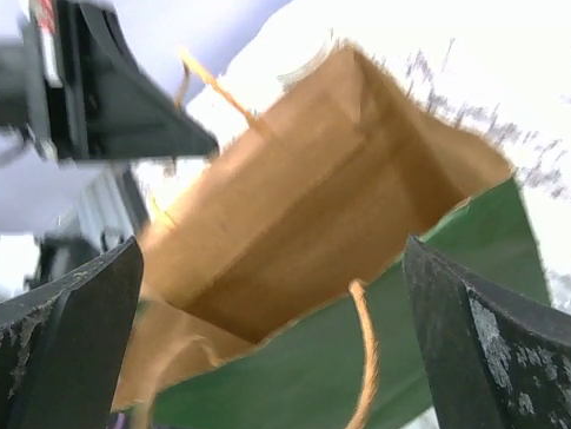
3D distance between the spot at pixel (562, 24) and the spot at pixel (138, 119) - 45.0 centimetres
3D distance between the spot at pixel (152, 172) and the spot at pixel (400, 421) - 53.6 centimetres
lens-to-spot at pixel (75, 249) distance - 54.4 centimetres
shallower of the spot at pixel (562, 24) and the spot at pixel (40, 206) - The spot at pixel (562, 24)
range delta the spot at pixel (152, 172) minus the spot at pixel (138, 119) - 45.9 centimetres
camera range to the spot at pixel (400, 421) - 38.1 centimetres
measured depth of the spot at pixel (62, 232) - 81.8 centimetres
